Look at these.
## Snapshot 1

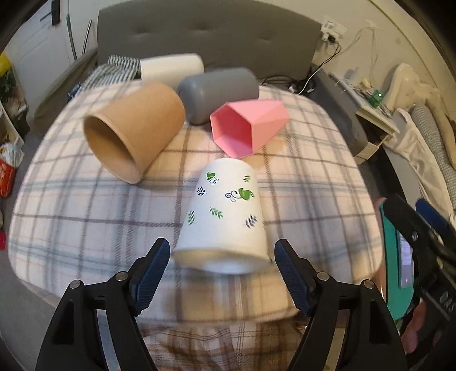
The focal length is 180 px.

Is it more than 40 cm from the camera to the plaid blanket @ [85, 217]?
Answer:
no
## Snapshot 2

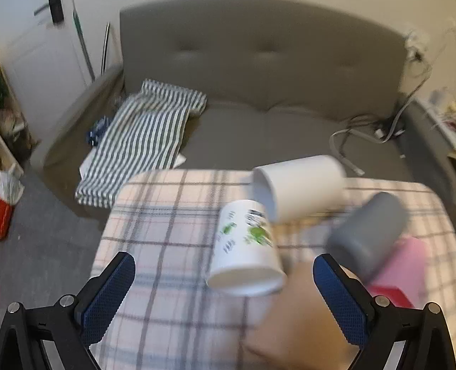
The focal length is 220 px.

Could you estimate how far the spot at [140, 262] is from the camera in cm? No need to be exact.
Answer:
23 cm.
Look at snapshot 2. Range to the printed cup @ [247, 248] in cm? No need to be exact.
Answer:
18 cm or so.
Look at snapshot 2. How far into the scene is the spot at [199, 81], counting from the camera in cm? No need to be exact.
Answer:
Roughly 78 cm.
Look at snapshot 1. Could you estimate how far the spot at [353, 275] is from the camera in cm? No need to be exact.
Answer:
Roughly 16 cm from the viewpoint.
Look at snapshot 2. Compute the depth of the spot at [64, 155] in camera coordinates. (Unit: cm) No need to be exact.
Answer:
About 56 cm from the camera.
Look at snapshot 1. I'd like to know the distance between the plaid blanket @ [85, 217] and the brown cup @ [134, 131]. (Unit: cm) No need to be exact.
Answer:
11 cm
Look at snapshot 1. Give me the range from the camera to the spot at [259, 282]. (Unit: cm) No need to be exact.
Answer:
It's about 15 cm away.
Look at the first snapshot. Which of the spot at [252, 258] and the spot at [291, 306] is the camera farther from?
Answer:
The spot at [291, 306] is the farther one.
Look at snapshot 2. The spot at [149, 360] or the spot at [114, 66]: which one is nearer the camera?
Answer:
The spot at [149, 360] is closer to the camera.
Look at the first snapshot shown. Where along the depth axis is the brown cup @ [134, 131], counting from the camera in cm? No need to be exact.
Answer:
It's about 13 cm away.
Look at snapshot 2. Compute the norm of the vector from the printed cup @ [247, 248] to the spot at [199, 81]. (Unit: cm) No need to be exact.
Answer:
That's roughly 77 cm.
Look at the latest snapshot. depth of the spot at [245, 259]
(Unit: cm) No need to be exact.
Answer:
Maybe 17 cm.
